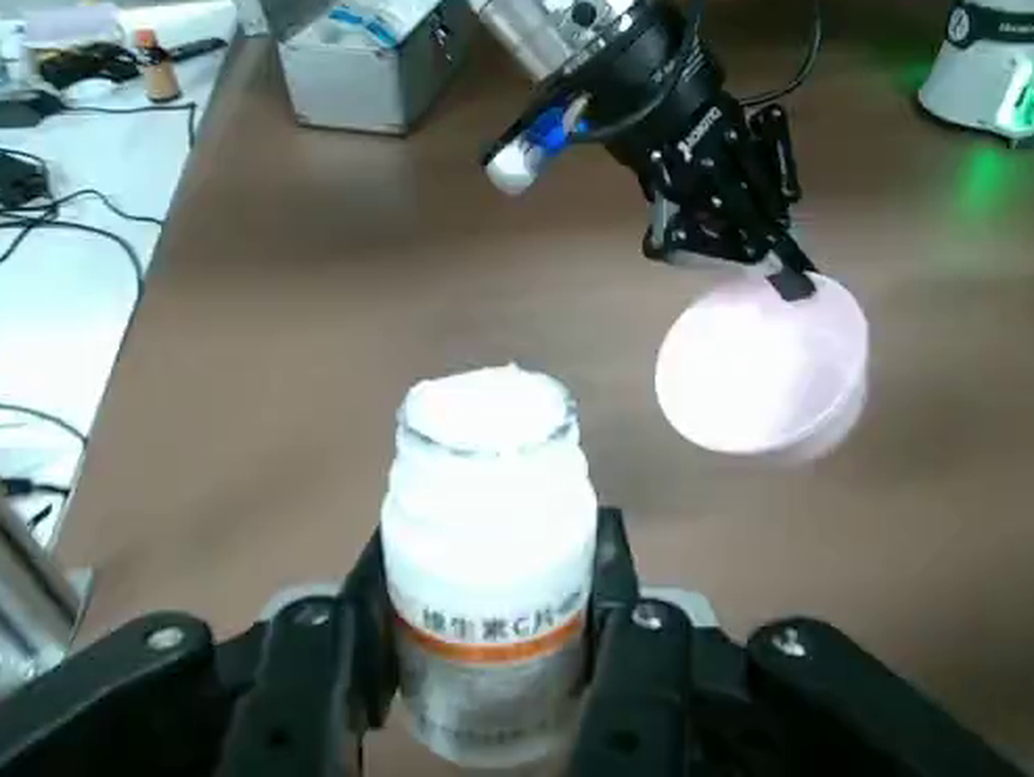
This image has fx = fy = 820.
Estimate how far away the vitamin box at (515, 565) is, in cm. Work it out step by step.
Physical size: about 3.1 cm
Opposite edges: (384, 565), (593, 565)
Size in the image = 593 - 384 = 209 px
Distance = focal length * physical size / size in the image = 820 * 3.1 / 209 = 12.2 cm
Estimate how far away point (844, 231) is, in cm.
85.0
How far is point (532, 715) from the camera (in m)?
0.122
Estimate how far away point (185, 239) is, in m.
0.878
